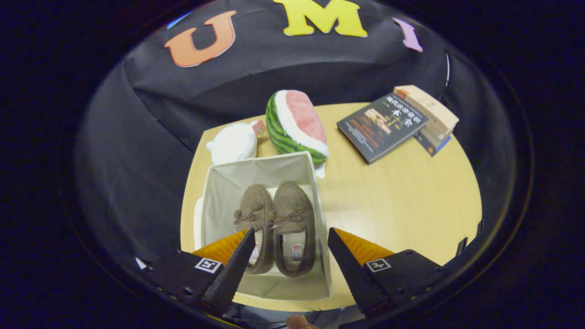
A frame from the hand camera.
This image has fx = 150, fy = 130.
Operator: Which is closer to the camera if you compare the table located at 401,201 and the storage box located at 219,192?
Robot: the storage box
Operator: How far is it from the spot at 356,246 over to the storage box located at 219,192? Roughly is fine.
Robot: 25 cm
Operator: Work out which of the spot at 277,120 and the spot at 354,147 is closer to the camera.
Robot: the spot at 277,120
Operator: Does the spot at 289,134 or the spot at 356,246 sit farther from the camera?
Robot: the spot at 289,134
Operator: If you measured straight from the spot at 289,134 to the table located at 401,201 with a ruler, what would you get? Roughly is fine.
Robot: 36 cm
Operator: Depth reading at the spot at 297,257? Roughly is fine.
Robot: 27 cm
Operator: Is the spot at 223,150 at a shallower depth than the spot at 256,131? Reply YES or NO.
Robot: YES
